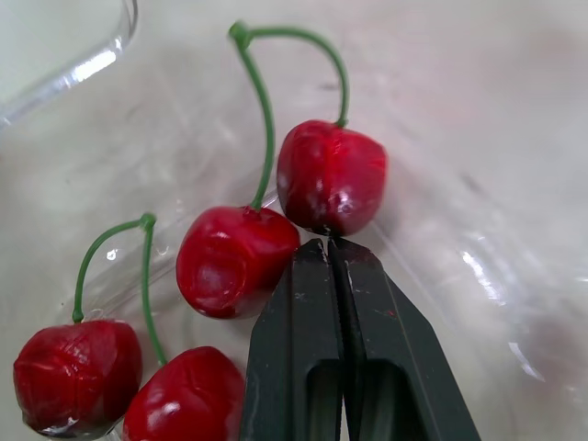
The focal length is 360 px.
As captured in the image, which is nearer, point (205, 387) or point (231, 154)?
point (205, 387)

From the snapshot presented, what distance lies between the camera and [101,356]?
9.3 centimetres

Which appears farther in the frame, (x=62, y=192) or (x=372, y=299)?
(x=62, y=192)

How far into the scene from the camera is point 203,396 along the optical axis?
0.087m

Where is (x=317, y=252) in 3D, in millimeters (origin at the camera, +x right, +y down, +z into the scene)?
(6, 8, 89)

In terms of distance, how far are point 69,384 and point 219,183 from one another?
66mm

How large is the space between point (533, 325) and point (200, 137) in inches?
4.34

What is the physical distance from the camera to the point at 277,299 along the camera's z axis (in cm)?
7.4

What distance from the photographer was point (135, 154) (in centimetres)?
11.7

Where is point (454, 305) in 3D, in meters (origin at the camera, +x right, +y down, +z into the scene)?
(0.044, 0.023, 0.099)

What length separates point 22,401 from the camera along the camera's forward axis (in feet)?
0.295

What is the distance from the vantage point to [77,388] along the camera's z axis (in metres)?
0.089

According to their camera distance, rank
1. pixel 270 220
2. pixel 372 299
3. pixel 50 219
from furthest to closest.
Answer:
1. pixel 50 219
2. pixel 270 220
3. pixel 372 299

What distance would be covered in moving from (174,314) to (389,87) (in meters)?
0.095

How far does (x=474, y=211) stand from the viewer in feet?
0.331

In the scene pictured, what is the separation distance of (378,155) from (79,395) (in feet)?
0.319

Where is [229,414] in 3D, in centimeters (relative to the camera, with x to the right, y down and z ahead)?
(-1.6, 4.8, 8.8)

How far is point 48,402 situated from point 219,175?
0.243ft

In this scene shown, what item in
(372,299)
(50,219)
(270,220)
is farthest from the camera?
(50,219)

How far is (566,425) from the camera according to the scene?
0.291 feet

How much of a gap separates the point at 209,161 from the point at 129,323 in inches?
2.17

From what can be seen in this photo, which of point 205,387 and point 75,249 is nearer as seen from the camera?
point 205,387

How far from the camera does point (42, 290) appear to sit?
11.1 cm
